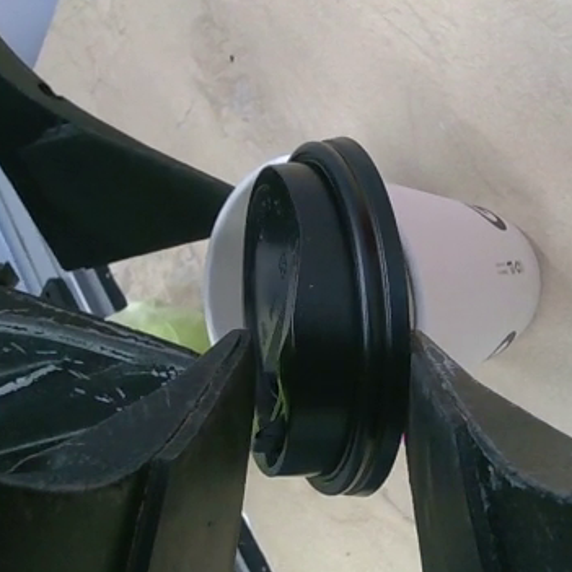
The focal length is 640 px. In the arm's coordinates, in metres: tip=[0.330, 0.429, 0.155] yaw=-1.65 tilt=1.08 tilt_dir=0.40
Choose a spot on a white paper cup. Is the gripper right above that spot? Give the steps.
White paper cup: pixel (471, 259)
Spot straight below the gripper: (324, 342)
Error right in the image ≈ -0.003 m
Error up in the image ≈ 0.022 m
Image right, in the arm's axes = (cos(yaw), sin(yaw)) = (cos(-1.65), sin(-1.65)) = (-0.079, -0.997)
Image up, in the arm's axes = (-sin(yaw), cos(yaw)) = (0.997, -0.079)
Move = error right · image right + error up · image up = -0.003 · (-0.079, -0.997) + 0.022 · (0.997, -0.079) = (0.022, 0.001) m
Goal = tip + move = (0.330, 0.429) + (0.022, 0.001) = (0.352, 0.430) m
Length of the move = √(0.022² + 0.001²) = 0.022 m
Lined up (within 0.02 m)? 0.022 ≥ 0.02, so no
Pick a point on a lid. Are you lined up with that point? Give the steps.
Lid: pixel (326, 276)
Spot straight below the gripper: (324, 342)
Error right in the image ≈ 0.002 m
Error up in the image ≈ 0.015 m
Image right, in the arm's axes = (cos(yaw), sin(yaw)) = (cos(-1.65), sin(-1.65)) = (-0.079, -0.997)
Image up, in the arm's axes = (-sin(yaw), cos(yaw)) = (0.997, -0.079)
Move = error right · image right + error up · image up = 0.002 · (-0.079, -0.997) + 0.015 · (0.997, -0.079) = (0.015, -0.003) m
Goal = tip + move = (0.330, 0.429) + (0.015, -0.003) = (0.345, 0.426) m
Length of the move = √(0.015² + (-0.003)²) = 0.015 m
Lined up (within 0.02 m)? 0.015 < 0.02, so yes
